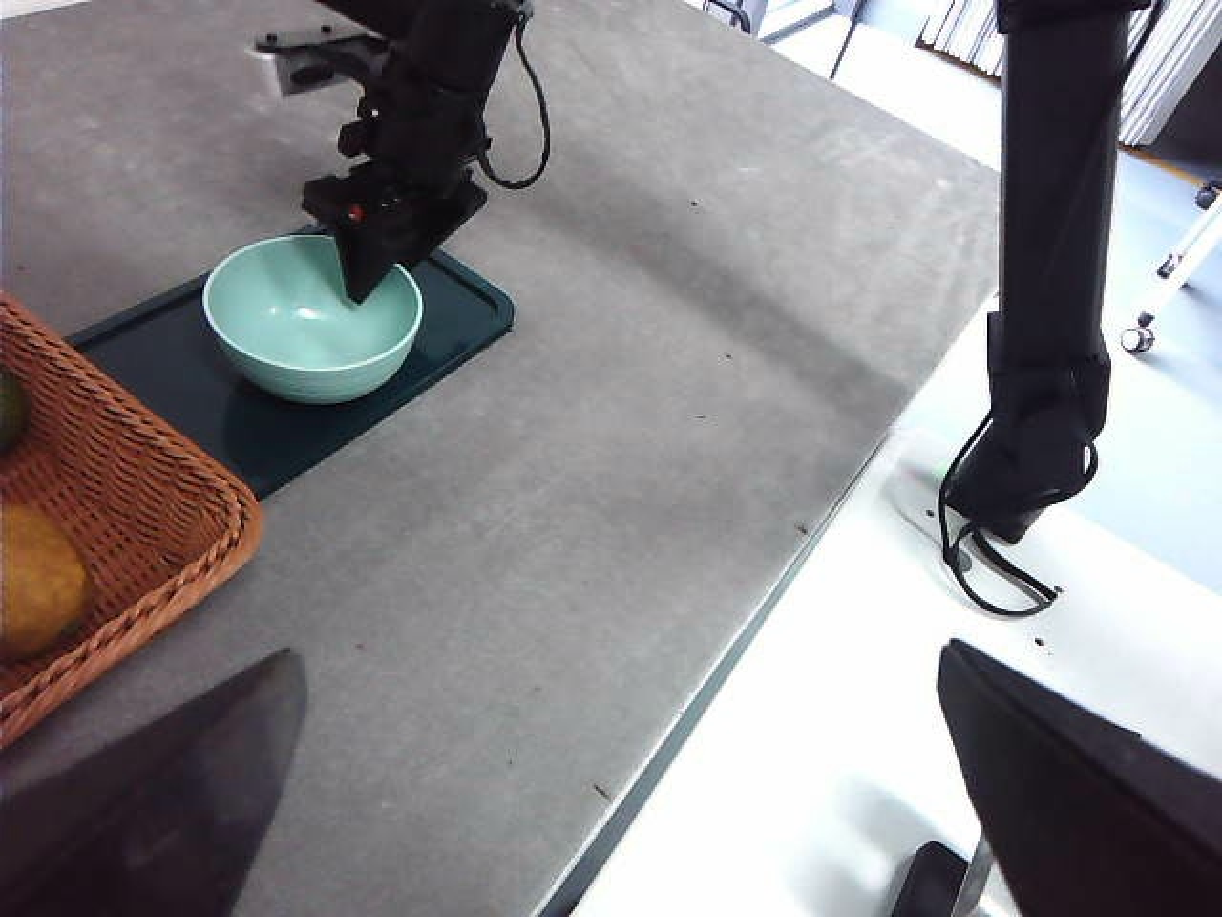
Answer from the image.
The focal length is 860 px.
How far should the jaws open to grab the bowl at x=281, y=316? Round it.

Best guess: 12 cm.

